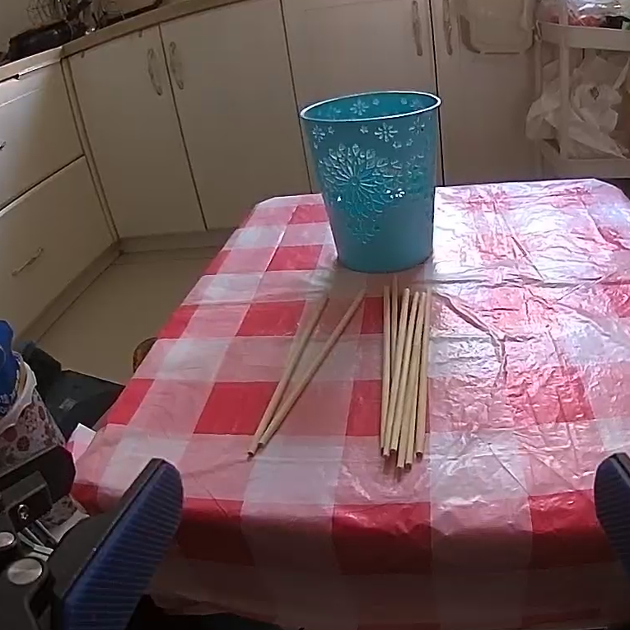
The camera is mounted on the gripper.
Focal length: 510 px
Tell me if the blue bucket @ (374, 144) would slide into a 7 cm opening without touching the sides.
no
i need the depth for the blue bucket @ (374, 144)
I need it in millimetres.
The distance between the lens and the blue bucket @ (374, 144) is 415 mm.
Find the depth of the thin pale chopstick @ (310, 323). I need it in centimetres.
The z-distance from the camera to the thin pale chopstick @ (310, 323) is 43.8 cm.
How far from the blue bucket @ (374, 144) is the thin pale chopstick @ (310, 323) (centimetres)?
A string stretched from the thin pale chopstick @ (310, 323) to the blue bucket @ (374, 144) would measure 16.4 cm.
